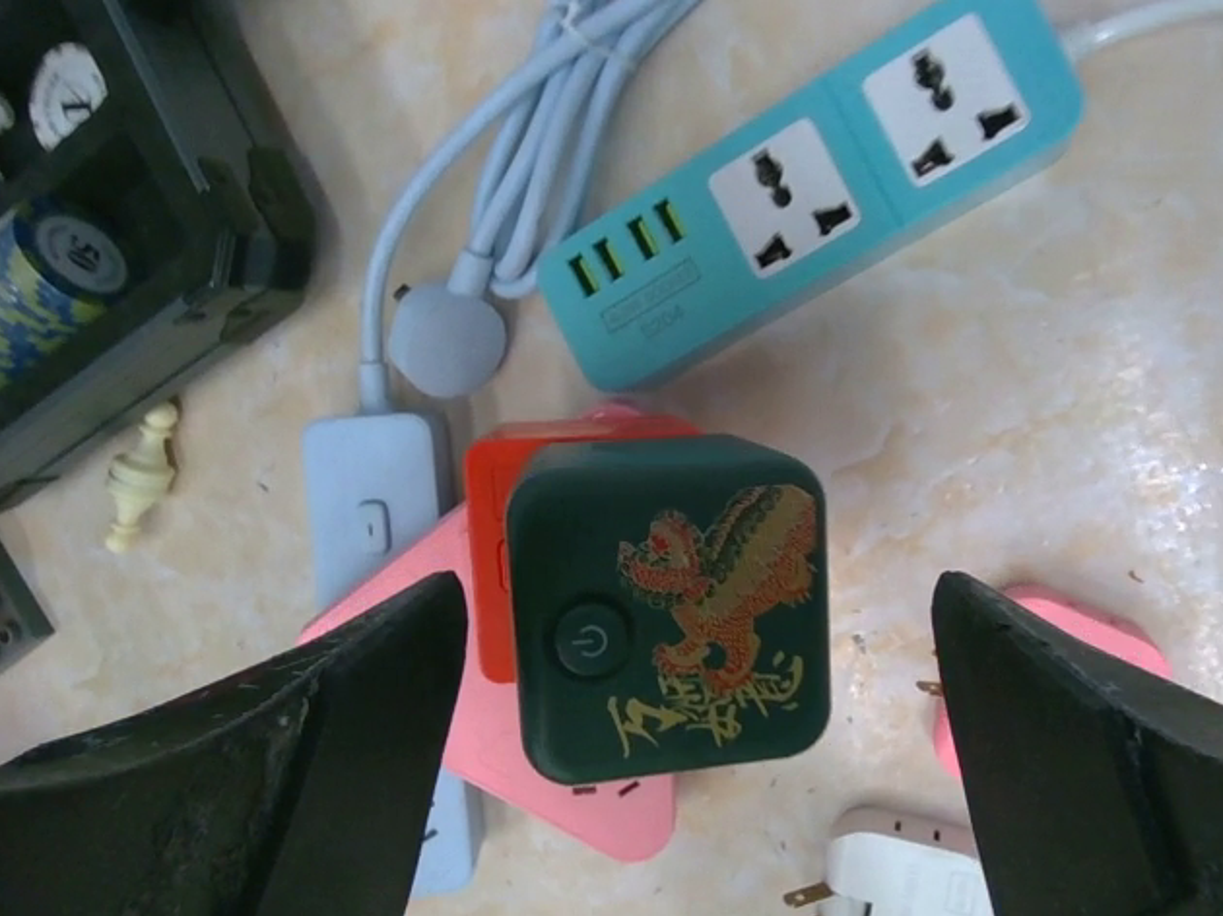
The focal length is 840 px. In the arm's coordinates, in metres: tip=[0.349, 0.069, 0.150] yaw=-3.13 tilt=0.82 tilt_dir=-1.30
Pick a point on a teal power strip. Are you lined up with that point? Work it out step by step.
Teal power strip: pixel (942, 115)
Spot straight below the gripper: (700, 587)
Error right in the image ≈ 0.039 m
Error up in the image ≈ 0.110 m
Image right, in the arm's axes = (cos(yaw), sin(yaw)) = (cos(-3.13), sin(-3.13)) = (-1.000, -0.012)
Image up, in the arm's axes = (-sin(yaw), cos(yaw)) = (0.012, -1.000)
Move = error right × image right + error up × image up = 0.039 × (-1.000, -0.012) + 0.110 × (0.012, -1.000) = (-0.038, -0.110) m
New position = tip + move = (0.349, 0.069) + (-0.038, -0.110) = (0.311, -0.041) m
Distance to move = √((-0.038)² + (-0.110)²) = 0.116 m
Lined up (within 0.02 m)? 0.116 ≥ 0.02, so no
